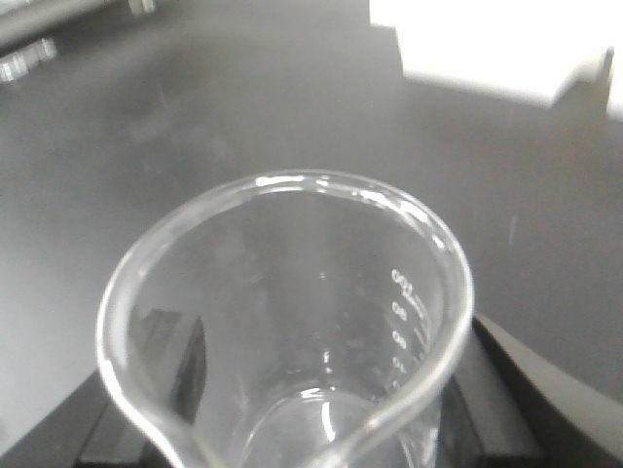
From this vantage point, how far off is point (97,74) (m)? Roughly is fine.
Close to 0.56 metres.
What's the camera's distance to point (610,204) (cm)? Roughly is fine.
Roughly 25 centimetres.
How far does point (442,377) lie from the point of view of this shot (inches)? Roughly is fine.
3 inches or so.
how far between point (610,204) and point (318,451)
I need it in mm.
212 millimetres or so.
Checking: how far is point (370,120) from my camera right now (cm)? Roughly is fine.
Maybe 37 centimetres.
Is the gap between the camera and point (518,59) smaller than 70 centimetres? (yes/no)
Yes.
